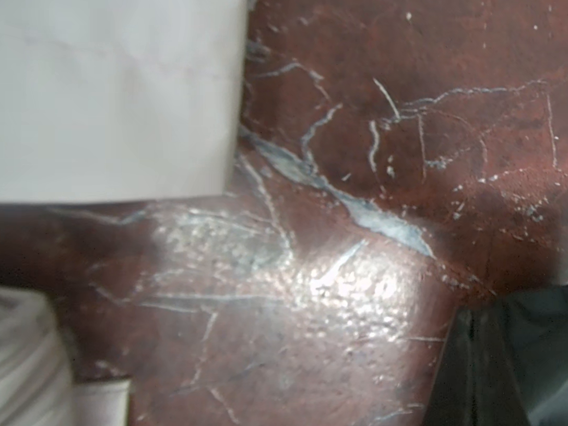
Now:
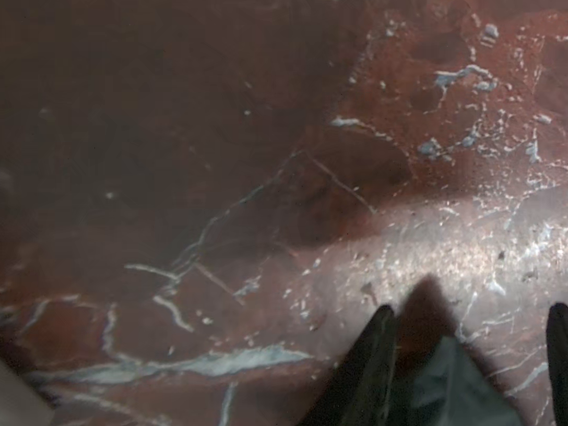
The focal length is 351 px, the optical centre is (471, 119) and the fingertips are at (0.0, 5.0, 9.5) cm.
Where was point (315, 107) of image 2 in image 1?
out of view
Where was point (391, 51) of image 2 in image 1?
out of view
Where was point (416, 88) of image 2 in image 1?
out of view
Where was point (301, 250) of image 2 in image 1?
[491, 159]
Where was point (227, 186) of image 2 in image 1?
[484, 71]
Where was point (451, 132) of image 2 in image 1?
out of view
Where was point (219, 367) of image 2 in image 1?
[366, 218]
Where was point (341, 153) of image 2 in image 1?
[566, 103]
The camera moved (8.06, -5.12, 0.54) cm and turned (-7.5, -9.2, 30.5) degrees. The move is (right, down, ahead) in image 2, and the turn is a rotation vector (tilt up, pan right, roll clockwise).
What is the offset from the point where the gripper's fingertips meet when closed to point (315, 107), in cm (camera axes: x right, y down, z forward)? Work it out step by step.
In image 1: out of view, so can't triangulate
Depth: about 10.4 cm
Right of the camera = (x - centre x) * depth / focal length = (315 - 471) * 10.4 / 351 = -4.6 cm
Down from the camera = (y - centre y) * depth / focal length = (107 - 119) * 10.4 / 351 = -0.4 cm
From the fingertips = (right, down, depth) - fingertips = (-4.6, -0.4, 10.4) - (0.0, 5.0, 9.5) = (-4.6, -5.4, 0.9) cm
Would closing now pinch that exact spot? no
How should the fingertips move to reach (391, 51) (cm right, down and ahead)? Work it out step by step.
In image 1: out of view, so can't triangulate
Depth: about 10.7 cm
Right of the camera = (x - centre x) * depth / focal length = (391 - 471) * 10.7 / 351 = -2.4 cm
Down from the camera = (y - centre y) * depth / focal length = (51 - 119) * 10.7 / 351 = -2.1 cm
From the fingertips = (right, down, depth) - fingertips = (-2.4, -2.1, 10.7) - (0.0, 5.0, 9.5) = (-2.4, -7.1, 1.2) cm
Would closing now pinch that exact spot? no
